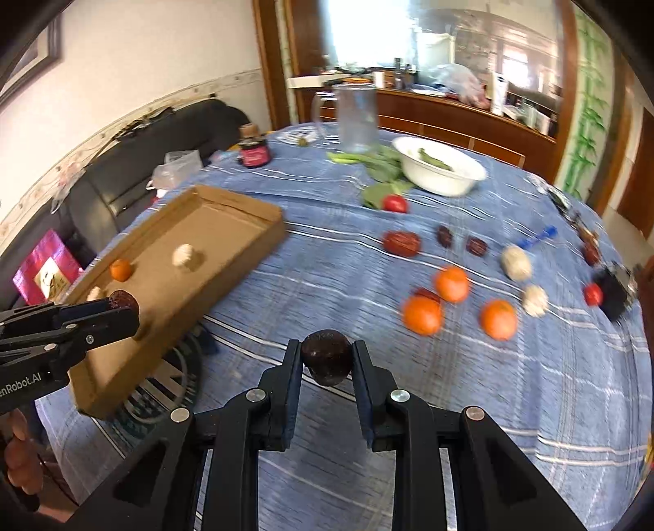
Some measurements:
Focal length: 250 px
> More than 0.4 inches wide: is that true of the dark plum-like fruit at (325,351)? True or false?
True
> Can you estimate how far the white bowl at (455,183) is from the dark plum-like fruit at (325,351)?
12.4 inches
